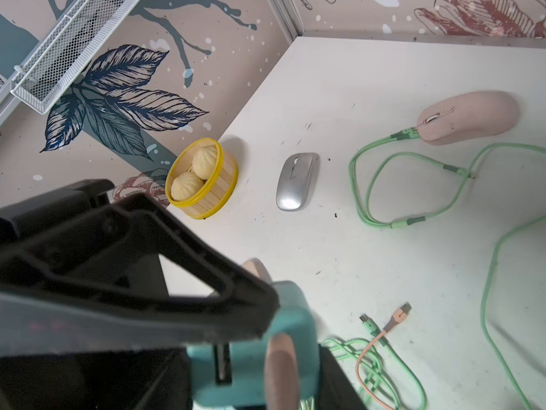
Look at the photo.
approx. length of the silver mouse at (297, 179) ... 4.3 inches
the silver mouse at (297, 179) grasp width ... 2.3 inches
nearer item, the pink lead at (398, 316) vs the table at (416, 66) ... the pink lead
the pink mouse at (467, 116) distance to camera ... 14.1 inches
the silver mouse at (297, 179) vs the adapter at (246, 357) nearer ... the adapter
